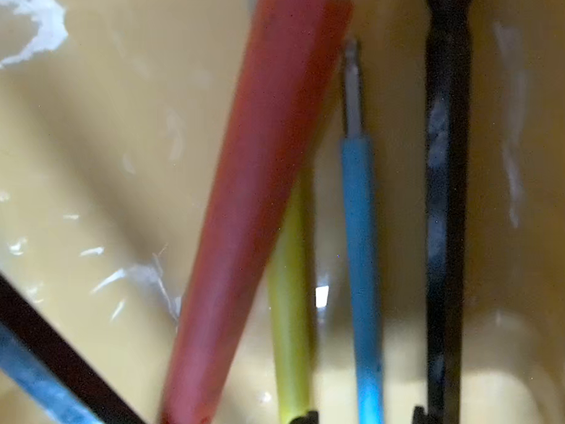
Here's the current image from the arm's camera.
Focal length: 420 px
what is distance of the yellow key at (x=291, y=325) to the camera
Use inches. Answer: 3.7 in
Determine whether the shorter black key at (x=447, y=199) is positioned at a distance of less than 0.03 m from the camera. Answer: no
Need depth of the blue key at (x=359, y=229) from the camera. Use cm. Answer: 8.2 cm
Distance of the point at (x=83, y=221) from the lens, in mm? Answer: 102 mm
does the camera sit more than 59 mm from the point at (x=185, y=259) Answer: yes
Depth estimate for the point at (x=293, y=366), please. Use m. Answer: 0.098 m
